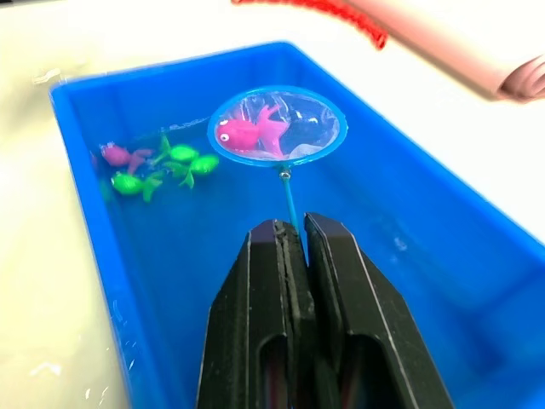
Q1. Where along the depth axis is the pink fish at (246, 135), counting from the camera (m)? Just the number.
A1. 0.186

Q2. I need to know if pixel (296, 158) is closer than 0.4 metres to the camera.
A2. Yes

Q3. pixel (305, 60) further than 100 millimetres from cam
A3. Yes

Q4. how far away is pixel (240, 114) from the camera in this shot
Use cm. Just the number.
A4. 19.5

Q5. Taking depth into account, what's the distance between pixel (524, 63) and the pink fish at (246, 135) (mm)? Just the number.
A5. 419

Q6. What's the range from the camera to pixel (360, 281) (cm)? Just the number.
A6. 6.4

